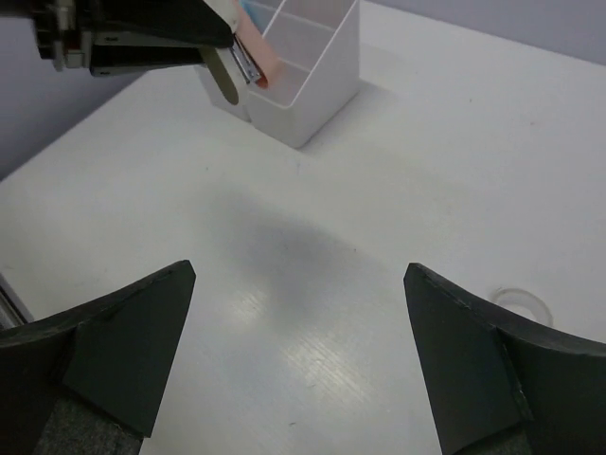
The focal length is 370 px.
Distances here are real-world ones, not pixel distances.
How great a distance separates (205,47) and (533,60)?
486mm

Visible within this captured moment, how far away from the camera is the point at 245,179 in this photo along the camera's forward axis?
0.477 meters

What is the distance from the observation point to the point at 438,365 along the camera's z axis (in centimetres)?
11.1

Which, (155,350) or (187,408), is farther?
(187,408)

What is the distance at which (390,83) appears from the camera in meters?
0.532

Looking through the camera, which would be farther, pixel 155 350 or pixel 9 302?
pixel 9 302

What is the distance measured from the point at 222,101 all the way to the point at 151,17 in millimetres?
348

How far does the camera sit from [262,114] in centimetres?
47.8

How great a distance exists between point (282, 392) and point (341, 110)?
1.203ft

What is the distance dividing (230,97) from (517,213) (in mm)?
319

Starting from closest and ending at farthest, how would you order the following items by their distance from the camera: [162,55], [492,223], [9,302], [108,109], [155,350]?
[155,350]
[162,55]
[492,223]
[9,302]
[108,109]

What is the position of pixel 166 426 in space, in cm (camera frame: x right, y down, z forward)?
(-13.3, 18.4, 33.6)

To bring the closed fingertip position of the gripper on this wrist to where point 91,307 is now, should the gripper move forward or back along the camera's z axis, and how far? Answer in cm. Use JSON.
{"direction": "back", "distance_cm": 5.4}

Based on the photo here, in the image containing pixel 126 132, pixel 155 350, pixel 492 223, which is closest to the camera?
pixel 155 350

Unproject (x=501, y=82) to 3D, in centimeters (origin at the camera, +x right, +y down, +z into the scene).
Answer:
(25.9, -19.3, 50.2)

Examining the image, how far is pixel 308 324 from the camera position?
1.201ft

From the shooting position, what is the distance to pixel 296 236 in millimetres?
421

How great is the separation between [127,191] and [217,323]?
24.1 centimetres

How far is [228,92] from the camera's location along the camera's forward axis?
0.250 m

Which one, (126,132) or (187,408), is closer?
(187,408)

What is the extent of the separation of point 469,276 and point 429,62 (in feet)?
1.119

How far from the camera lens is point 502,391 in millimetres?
74

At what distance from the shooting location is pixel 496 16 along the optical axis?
53.5cm

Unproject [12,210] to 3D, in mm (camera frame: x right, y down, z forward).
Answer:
(-415, -19, 510)

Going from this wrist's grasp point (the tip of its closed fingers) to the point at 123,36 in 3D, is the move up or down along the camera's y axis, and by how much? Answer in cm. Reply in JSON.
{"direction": "up", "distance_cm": 11.5}

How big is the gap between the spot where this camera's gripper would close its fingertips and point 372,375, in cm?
22.6

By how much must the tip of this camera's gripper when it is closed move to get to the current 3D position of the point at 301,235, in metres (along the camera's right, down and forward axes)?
(-0.005, -0.007, 0.272)
